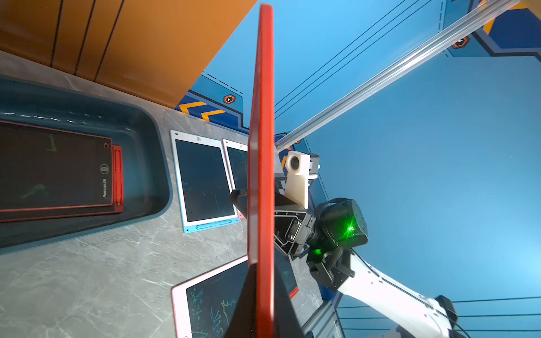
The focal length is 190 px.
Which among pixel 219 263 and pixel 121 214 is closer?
pixel 121 214

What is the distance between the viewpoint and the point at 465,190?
2.012 feet

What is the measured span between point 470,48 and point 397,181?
1.559 ft

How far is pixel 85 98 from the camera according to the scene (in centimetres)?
36.6

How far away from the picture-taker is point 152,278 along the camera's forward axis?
0.384 m

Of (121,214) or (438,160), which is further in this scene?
(438,160)

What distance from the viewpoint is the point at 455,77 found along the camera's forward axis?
65.6 cm

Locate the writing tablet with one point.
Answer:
(261,146)

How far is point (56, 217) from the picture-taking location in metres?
0.315

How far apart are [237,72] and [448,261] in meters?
0.887

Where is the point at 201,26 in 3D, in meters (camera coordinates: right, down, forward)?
(-0.146, -0.300, 0.436)

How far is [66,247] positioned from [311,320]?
2.421 ft

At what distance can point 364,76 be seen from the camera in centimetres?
76.3

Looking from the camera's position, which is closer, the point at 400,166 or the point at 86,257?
the point at 86,257

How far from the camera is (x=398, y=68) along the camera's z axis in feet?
2.432

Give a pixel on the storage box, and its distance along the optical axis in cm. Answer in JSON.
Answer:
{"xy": [140, 140], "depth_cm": 47.2}

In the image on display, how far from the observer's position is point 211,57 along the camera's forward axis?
50.9 cm

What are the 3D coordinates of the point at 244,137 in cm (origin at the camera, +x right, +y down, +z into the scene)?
(-8.7, -11.6, 83.3)

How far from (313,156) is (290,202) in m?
0.078
